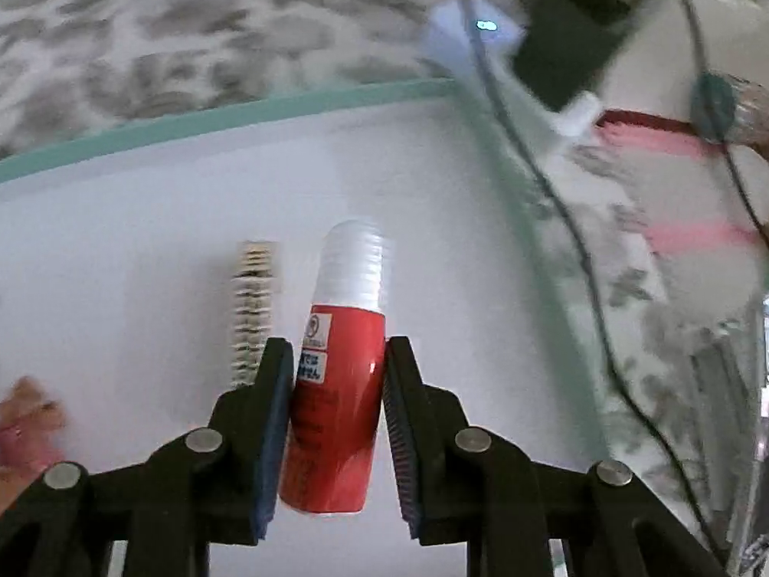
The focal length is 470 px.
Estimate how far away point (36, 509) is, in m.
0.054
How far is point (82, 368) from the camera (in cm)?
18.7
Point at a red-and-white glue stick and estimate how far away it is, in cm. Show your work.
Position in the image: (337, 395)
Opposite edges: (299, 361), (382, 372)
Span in pixels = √((382 - 299)² + (372 - 361)²) = 84 px
Real span ≈ 2.0 cm
Depth = focal length × real span / span in pixels = 470 × 2.0 / 84 = 11.2 cm
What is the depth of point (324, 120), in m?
0.239
